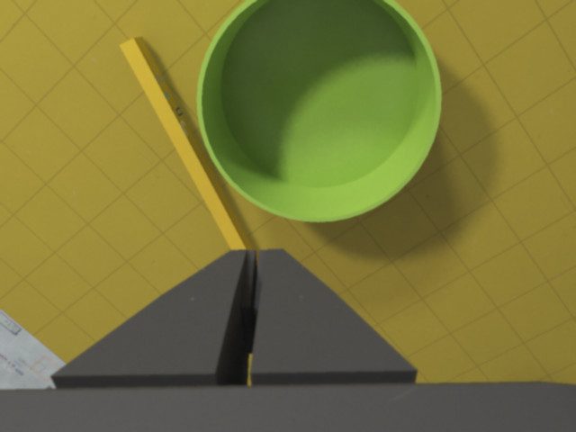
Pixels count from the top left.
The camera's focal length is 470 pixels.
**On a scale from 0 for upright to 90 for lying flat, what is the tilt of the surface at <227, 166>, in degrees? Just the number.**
1

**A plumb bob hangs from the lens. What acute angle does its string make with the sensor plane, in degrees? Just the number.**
65

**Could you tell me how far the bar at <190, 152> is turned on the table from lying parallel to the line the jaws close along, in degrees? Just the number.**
68

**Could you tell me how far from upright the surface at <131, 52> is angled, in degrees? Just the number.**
90

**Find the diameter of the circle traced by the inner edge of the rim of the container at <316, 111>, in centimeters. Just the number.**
9.8

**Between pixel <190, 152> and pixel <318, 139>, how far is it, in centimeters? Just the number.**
6.7

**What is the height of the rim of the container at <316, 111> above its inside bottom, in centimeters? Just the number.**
4.0

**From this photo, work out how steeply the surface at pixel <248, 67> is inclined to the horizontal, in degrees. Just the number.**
0

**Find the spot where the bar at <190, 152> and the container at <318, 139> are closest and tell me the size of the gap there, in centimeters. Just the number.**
1.9

